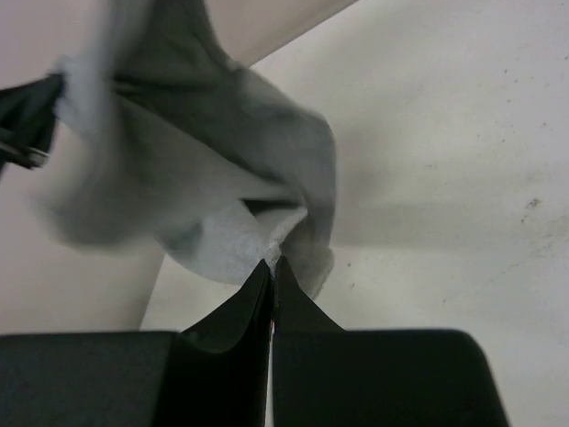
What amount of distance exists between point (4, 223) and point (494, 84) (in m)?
0.84

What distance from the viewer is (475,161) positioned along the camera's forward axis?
366mm

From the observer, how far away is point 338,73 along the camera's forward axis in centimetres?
60.0

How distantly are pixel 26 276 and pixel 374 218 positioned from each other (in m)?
0.69

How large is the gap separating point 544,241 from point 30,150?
48.8 cm

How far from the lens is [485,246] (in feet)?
1.07

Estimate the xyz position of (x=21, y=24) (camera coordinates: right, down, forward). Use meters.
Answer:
(-0.535, -0.384, 0.736)

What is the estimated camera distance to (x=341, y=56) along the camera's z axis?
2.010ft

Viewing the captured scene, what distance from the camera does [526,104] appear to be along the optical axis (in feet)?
1.15

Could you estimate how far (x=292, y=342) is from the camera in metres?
0.03

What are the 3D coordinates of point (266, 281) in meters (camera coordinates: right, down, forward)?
(-0.006, 0.022, 0.117)

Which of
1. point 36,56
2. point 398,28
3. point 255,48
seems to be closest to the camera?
point 398,28

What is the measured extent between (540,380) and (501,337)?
0.04 m

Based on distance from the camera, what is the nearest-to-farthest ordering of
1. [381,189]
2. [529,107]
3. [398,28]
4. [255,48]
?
[529,107]
[381,189]
[398,28]
[255,48]

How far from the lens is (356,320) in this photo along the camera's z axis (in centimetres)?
39.5

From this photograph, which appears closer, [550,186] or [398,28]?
[550,186]

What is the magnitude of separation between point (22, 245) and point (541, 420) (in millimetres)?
840

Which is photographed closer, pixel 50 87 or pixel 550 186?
pixel 550 186

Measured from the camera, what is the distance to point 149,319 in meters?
0.76

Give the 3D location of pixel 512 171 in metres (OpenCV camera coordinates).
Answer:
(0.215, -0.040, 0.335)

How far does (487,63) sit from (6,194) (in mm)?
831

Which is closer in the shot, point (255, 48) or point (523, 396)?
point (523, 396)

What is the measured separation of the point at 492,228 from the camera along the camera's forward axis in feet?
1.08
